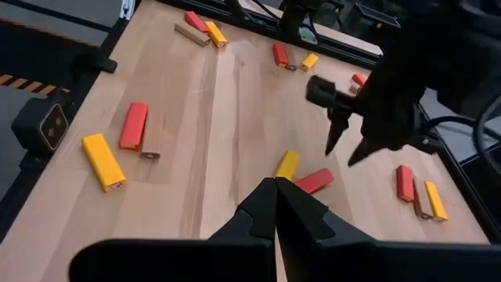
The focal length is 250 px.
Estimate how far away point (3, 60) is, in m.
1.29
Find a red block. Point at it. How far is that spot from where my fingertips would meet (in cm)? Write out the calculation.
Where the fingertips would meet: pixel (276, 185), depth ≈ 10.9 cm
Red block: pixel (133, 130), depth ≈ 33.8 cm
Ahead = object depth − fingertip depth = 33.8 − 10.9 = 22.9 cm
Right of the fingertips ≈ -16.9 cm
Down from the fingertips ≈ -3.5 cm
Straight-line distance = √(ahead² + right² + down²) = √(22.9² + (-16.9)² + (-3.5)²) = 28.7 cm
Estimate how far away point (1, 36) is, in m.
1.38
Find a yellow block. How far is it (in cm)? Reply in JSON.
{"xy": [102, 159], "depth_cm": 29.8}
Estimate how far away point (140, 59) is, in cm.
44.2
